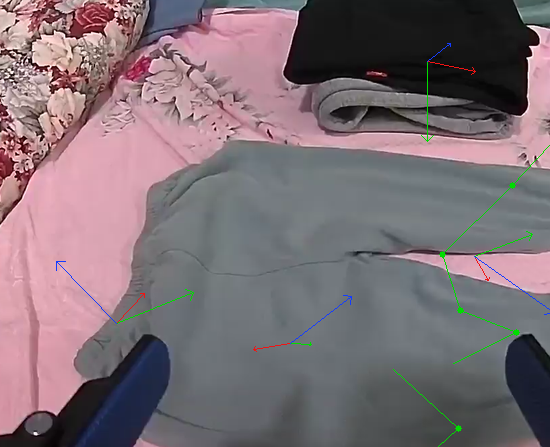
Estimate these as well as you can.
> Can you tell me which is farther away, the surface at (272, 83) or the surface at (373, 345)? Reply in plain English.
The farther one is the surface at (272, 83).
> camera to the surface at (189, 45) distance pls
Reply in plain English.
It's 61.4 centimetres away.
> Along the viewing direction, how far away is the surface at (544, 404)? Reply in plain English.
Around 7.6 centimetres.
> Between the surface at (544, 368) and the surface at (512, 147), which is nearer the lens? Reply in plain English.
Looks like the surface at (544, 368).
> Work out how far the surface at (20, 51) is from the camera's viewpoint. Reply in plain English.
The surface at (20, 51) sits about 45.1 centimetres away.
